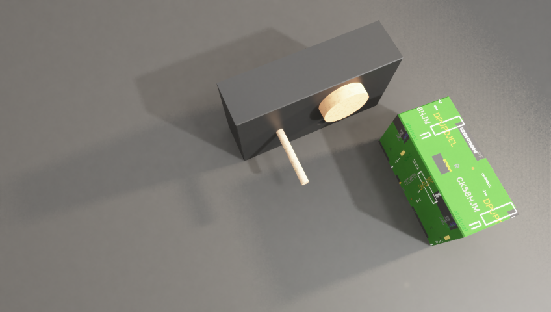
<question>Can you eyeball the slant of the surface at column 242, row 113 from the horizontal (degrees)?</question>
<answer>0</answer>
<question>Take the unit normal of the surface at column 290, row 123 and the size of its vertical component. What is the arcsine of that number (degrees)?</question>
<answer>0</answer>
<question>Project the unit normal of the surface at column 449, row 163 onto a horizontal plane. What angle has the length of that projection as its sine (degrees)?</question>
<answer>0</answer>
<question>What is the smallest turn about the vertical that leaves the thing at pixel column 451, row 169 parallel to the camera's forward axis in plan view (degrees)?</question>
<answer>21</answer>
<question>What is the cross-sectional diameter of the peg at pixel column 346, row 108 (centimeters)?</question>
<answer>3.3</answer>
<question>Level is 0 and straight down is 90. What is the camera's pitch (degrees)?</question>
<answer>70</answer>
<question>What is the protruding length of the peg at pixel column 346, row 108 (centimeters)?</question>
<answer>0.9</answer>
